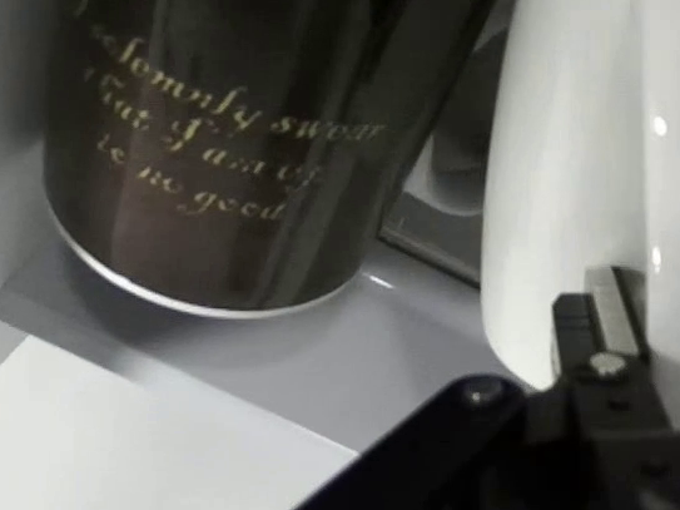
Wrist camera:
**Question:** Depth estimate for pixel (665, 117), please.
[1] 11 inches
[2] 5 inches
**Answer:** 2

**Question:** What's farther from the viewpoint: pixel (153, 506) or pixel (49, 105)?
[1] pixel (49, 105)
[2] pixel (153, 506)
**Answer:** 2

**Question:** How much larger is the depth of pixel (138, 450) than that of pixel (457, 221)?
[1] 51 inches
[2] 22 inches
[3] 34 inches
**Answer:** 2

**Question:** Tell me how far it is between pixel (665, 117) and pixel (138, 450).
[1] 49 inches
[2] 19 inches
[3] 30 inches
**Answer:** 3

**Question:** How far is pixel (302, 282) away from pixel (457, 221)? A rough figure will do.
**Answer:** 3 inches

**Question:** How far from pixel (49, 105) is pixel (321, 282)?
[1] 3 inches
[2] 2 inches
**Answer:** 1

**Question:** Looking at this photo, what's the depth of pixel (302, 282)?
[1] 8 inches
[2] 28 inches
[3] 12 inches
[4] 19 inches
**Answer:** 1

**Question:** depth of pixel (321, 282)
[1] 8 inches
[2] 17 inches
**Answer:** 1

